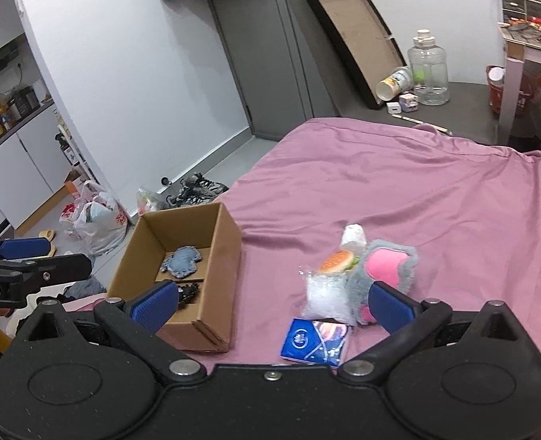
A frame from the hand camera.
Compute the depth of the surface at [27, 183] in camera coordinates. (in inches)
71.8in from the camera.
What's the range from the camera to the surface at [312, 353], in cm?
I'd say 31.0cm.
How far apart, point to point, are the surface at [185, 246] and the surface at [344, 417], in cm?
They're about 49.6cm apart.
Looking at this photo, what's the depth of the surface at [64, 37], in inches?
Roughly 34.2in from the viewpoint.
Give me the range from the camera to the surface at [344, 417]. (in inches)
1.7in.
